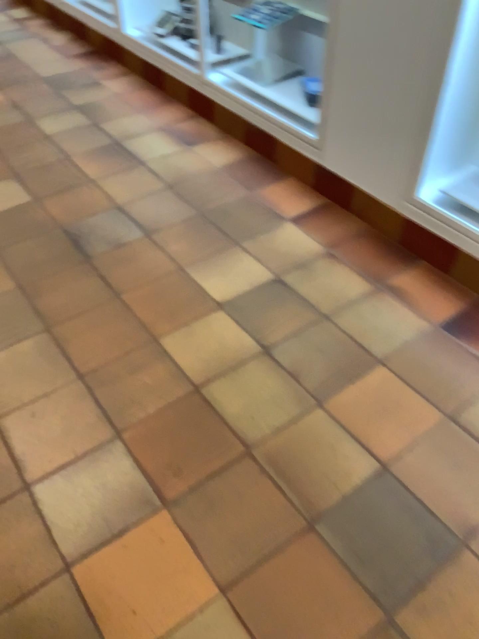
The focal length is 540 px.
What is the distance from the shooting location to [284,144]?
237 centimetres

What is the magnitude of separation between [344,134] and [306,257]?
507 millimetres

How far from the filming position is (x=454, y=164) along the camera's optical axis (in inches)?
76.9

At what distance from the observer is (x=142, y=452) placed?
1.41m

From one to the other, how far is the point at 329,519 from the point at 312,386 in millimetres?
395

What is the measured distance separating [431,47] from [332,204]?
2.42 feet

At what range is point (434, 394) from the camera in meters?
1.54

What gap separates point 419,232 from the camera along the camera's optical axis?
75.9 inches

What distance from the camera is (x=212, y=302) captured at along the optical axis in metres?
1.82

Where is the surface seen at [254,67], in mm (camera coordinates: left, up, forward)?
(-86, 1322, 2895)

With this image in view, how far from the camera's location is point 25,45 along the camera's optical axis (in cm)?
365

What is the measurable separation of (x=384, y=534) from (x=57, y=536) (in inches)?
30.1

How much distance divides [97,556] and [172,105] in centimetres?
242

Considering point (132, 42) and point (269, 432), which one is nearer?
point (269, 432)

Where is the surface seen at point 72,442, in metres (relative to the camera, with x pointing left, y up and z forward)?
(0.44, -0.34, 1.43)

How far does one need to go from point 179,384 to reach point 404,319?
2.50 feet

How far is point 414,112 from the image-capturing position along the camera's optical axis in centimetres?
175

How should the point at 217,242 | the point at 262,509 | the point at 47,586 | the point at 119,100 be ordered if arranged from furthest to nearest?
the point at 119,100
the point at 217,242
the point at 262,509
the point at 47,586

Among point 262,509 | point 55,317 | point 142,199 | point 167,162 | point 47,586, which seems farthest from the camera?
point 167,162

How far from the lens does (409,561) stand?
3.98ft

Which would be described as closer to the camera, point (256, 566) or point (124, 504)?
point (256, 566)

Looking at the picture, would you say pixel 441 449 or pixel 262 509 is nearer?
pixel 262 509

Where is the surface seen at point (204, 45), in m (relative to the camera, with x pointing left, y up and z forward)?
(0.18, 1.46, 2.93)
